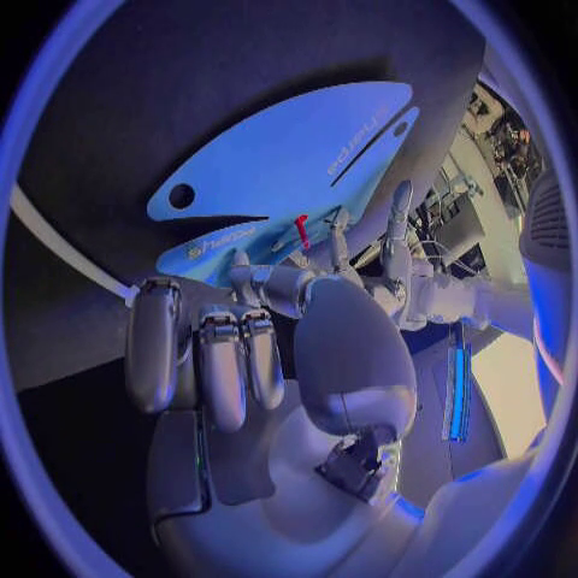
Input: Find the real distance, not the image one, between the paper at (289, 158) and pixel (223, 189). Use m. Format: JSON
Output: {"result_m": 0.049}
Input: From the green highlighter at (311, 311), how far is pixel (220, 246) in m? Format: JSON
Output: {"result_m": null}
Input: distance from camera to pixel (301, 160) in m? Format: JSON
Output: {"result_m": 0.108}
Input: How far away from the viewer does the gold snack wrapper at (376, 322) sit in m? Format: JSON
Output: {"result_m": null}
